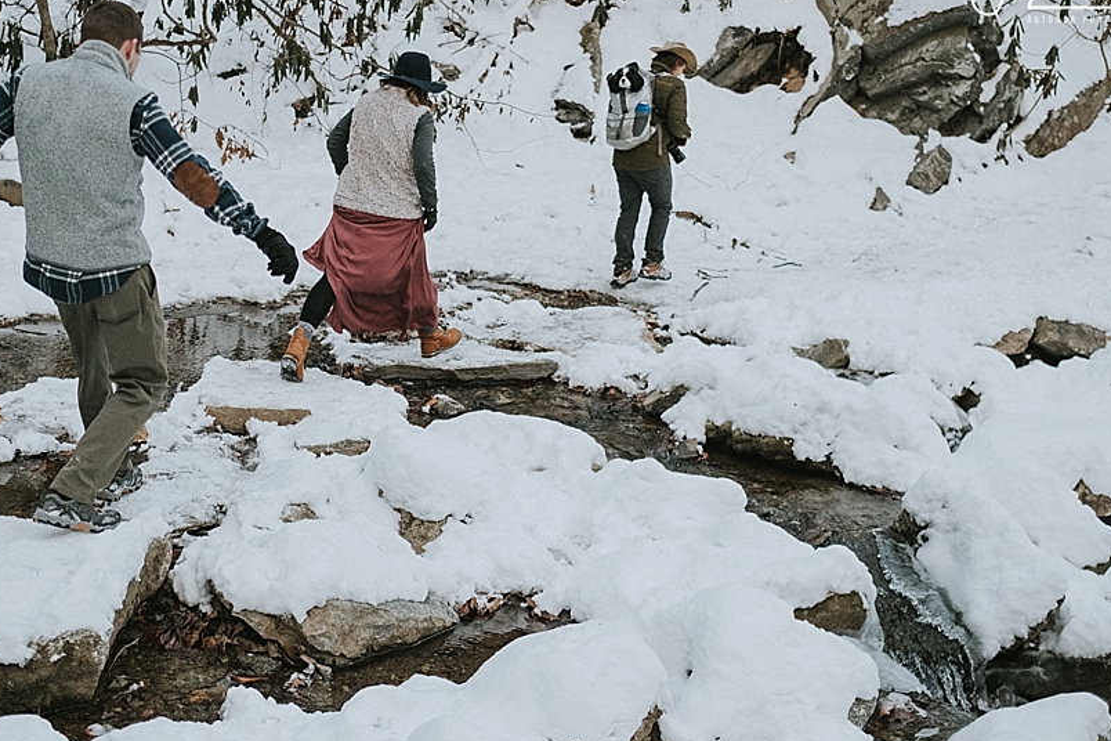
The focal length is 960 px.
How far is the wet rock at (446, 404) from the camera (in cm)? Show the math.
Opposite edges: (426, 400), (463, 413)
Real size ≈ 21.6 cm
Apparent size = √((463 - 426)² + (413 - 400)²) = 39 px
Distance = focal length × real size / apparent size = 960 × 21.6 / 39 = 531.7 cm
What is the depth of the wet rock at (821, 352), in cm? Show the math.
Opposite edges: (794, 353), (849, 353)
Real size ≈ 34.1 cm
Apparent size = 849 - 794 = 55 px
Distance = focal length × real size / apparent size = 960 × 34.1 / 55 = 595.2 cm
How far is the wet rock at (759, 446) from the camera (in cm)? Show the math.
Opposite edges: (730, 441), (794, 453)
Real size ≈ 32.8 cm
Apparent size = √((794 - 730)² + (453 - 441)²) = 65 px
Distance = focal length × real size / apparent size = 960 × 32.8 / 65 = 484.4 cm
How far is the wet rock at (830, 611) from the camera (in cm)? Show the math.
Opposite edges: (793, 612), (867, 612)
Real size ≈ 26.3 cm
Apparent size = 867 - 793 = 74 px
Distance = focal length × real size / apparent size = 960 × 26.3 / 74 = 341.2 cm
